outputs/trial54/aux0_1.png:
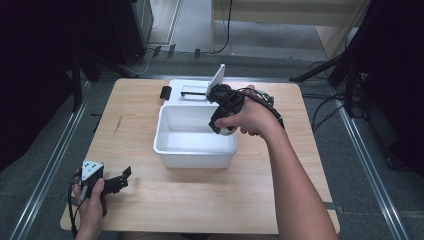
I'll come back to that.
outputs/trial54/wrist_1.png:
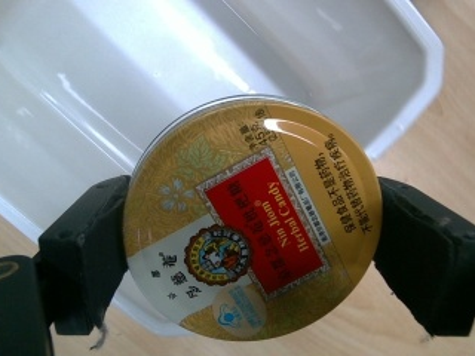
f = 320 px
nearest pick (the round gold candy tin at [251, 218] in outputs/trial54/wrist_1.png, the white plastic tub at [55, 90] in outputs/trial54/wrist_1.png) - the round gold candy tin
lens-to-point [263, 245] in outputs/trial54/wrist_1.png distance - 7.5cm
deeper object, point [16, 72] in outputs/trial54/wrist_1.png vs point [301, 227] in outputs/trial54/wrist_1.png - point [16, 72] in outputs/trial54/wrist_1.png
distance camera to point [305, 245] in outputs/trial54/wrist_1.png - 7.6cm
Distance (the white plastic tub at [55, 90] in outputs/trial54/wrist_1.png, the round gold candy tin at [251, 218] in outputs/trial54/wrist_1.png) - 23.4cm
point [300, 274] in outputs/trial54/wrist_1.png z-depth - 7.8cm
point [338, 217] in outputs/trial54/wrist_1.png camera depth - 7.6cm
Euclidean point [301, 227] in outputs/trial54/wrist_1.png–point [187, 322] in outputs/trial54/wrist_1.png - 3.7cm
